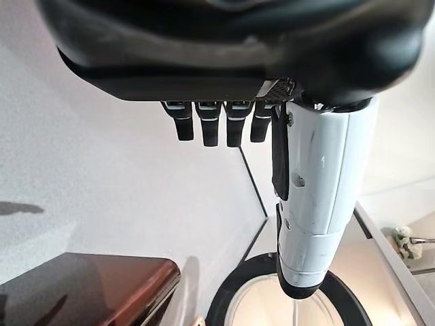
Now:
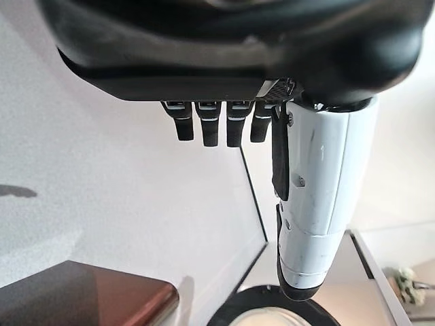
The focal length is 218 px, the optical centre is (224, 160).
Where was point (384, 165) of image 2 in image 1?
[376, 127]
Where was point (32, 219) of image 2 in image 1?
[21, 215]
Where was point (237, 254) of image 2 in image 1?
[239, 231]
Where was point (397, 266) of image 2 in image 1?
[395, 225]
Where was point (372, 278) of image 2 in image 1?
[370, 237]
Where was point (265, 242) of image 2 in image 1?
[265, 218]
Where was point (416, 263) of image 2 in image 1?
[413, 220]
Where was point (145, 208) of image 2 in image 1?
[140, 195]
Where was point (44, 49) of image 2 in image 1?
out of view
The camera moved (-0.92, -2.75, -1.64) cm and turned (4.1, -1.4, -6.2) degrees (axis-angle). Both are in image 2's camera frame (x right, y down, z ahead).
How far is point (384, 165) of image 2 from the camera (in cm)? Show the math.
In image 1: (376, 127)
Lens distortion: small
Without the rotation = (376, 127) rotated by (-4.1, 1.4, 6.2) degrees = (385, 159)
Shift in y = 159 - 165 = -6 px, too small to triangulate
Estimated depth: about 113.1 cm
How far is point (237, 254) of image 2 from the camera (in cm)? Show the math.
In image 1: (239, 231)
Lens distortion: small
Without the rotation = (239, 231) rotated by (-4.1, 1.4, 6.2) degrees = (236, 250)
Shift in y = 250 - 254 = -4 px, too small to triangulate
Estimated depth: about 123.1 cm
